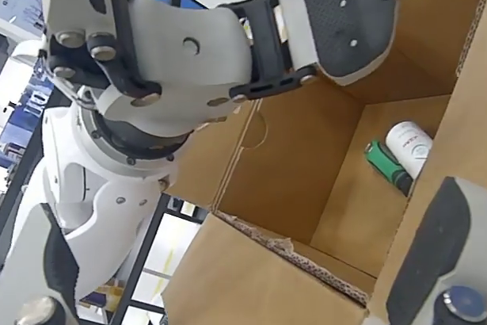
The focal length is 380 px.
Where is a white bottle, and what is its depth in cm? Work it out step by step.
Position in the image: (408, 143)
Edges: (397, 159), (424, 132)
Size in pixels = √((424 − 397)² + (159 − 132)²) = 38 px
True size ≈ 3.9 cm
Distance = focal length × true size / size in pixels = 380 × 3.9 / 38 = 39.0 cm
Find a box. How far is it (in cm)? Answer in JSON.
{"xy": [337, 242], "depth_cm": 49.8}
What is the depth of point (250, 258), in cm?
33.5
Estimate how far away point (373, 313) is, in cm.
20.4
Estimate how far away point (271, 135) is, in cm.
51.1
